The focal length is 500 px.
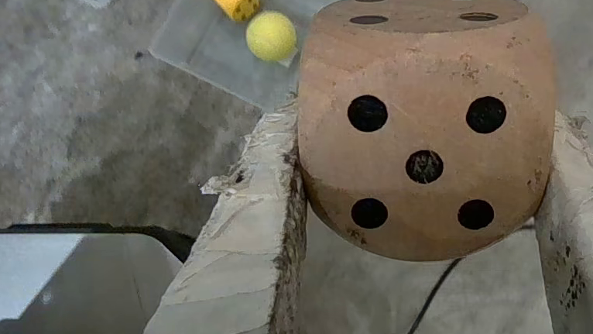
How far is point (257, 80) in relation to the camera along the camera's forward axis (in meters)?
0.711

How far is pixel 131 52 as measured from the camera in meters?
0.761

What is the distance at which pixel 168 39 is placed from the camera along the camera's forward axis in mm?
747

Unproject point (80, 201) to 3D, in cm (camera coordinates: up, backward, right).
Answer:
(-4.7, -74.4, -29.3)

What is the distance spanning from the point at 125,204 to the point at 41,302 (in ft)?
0.914

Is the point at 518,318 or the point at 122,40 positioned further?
the point at 122,40

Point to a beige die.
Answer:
(423, 119)

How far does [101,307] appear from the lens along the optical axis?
446 millimetres

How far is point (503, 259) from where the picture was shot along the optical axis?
60.8cm

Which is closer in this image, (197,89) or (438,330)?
(438,330)

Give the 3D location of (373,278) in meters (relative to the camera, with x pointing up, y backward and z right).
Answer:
(-0.144, -0.641, 0.100)

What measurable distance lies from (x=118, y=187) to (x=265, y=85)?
0.245 metres

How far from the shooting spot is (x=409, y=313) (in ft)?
2.052

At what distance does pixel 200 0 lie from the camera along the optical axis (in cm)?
74.8

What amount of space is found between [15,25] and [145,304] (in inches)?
22.61

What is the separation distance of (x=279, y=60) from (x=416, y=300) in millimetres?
362

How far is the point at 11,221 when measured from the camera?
0.762 metres
